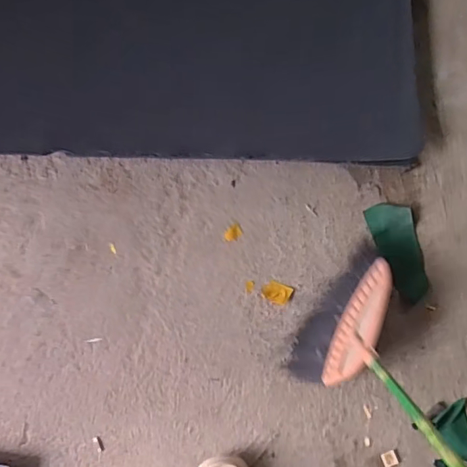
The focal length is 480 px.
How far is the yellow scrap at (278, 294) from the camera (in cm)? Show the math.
Edges: (261, 287), (291, 298)
Physical span: about 5.9 cm
Span in pixels = sqrt((291 - 261)^2 + (298 - 287)^2) = 32 px
Distance from the camera = focal length * physical span / span in pixels = 480 * 5.9 / 32 = 88.5 cm
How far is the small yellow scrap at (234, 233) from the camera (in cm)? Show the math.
Edges: (240, 225), (225, 240)
Physical span: about 4.1 cm
Span in pixels = sqrt((240 - 225)^2 + (240 - 225)^2) = 21 px
Distance from the camera = focal length * physical span / span in pixels = 480 * 4.1 / 21 = 93.7 cm
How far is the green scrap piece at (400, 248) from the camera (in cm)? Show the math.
Edges: (377, 203), (417, 303)
Physical span: about 19.8 cm
Span in pixels = sqrt((417 - 377)^2 + (303 - 203)^2) = 108 px
Distance from the camera = focal length * physical span / span in pixels = 480 * 19.8 / 108 = 88.0 cm
